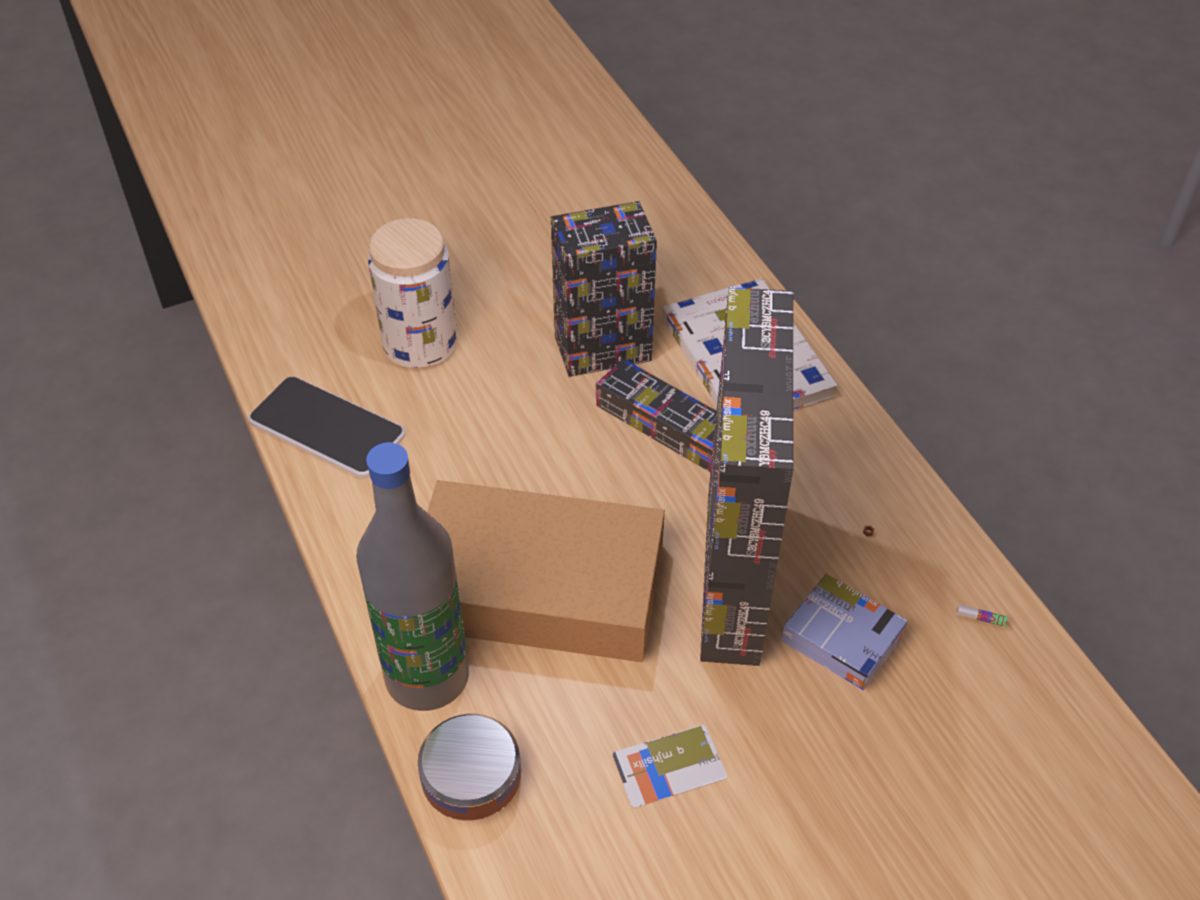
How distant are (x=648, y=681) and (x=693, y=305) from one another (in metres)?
0.466

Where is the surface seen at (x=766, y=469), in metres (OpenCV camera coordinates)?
(0.124, 0.015, 1.024)

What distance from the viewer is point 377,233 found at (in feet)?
4.564

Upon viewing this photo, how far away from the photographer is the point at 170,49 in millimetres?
1854

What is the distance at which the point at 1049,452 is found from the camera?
2356 millimetres

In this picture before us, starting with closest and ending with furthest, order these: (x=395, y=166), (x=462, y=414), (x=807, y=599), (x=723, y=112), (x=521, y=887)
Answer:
(x=521, y=887) → (x=807, y=599) → (x=462, y=414) → (x=395, y=166) → (x=723, y=112)

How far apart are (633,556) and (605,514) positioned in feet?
0.177

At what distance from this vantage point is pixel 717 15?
3216 mm

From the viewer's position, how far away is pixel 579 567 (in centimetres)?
123.5

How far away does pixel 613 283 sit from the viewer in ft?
4.516

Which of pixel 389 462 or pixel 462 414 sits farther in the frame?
pixel 462 414

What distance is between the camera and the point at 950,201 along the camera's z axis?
2.784 m

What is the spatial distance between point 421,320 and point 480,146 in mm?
394

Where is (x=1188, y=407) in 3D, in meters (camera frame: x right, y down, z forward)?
(1.037, -0.075, 2.423)

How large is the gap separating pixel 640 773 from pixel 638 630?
12.1 cm

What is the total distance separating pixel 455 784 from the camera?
44.20 inches

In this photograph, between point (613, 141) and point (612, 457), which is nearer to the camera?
point (612, 457)
